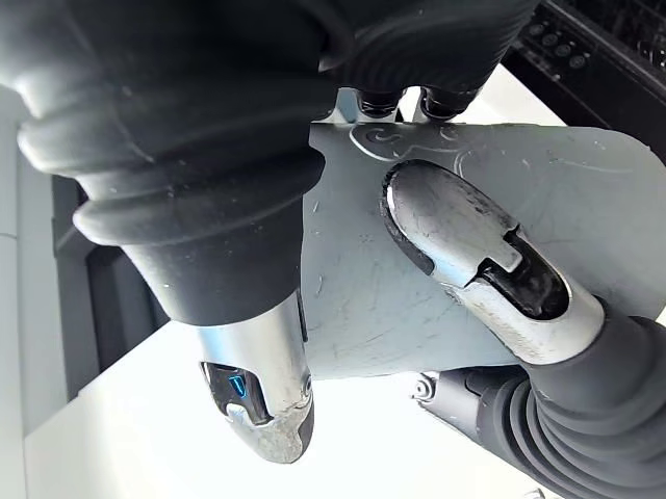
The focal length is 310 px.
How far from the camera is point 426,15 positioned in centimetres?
6.6

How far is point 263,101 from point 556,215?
0.284ft

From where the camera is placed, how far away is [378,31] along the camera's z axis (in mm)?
66

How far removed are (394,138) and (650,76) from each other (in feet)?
1.600

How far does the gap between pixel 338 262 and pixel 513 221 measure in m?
0.042

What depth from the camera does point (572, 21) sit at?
1.407ft

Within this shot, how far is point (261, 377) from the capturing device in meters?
0.066

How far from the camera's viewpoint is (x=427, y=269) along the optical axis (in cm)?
7.4

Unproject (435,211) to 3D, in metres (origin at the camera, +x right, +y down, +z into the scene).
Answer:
(0.025, -0.011, 0.071)

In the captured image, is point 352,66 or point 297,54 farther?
point 352,66

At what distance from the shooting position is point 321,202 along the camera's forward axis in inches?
3.38

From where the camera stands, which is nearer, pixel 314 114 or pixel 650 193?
pixel 314 114

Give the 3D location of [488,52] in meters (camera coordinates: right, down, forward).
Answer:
(0.041, -0.052, 0.079)

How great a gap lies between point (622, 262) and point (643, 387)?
0.038 metres

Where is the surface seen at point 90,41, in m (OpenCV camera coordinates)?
(-0.029, -0.027, 0.038)

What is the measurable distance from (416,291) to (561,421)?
0.153ft

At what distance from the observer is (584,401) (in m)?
0.071

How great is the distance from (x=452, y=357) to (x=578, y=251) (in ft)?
0.150

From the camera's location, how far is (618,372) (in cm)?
6.7

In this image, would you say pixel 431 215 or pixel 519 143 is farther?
pixel 519 143

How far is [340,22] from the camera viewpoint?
5.3cm
